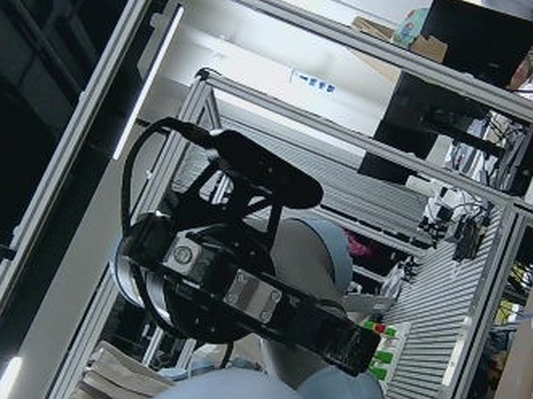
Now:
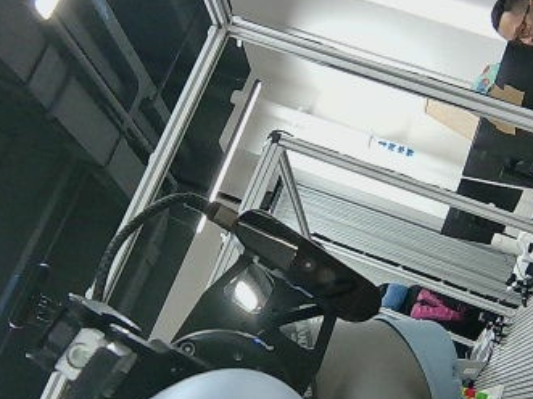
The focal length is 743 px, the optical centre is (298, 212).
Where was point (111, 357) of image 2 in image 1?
moved
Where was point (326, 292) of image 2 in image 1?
moved
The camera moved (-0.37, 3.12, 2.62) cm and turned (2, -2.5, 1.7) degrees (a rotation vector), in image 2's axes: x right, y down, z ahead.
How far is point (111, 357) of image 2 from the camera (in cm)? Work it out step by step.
In image 1: it moved, so can't triangulate
Estimated depth ≈ 26.3 cm
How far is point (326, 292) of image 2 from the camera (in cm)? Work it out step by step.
In image 1: it moved, so can't triangulate
Estimated depth ≈ 37.5 cm
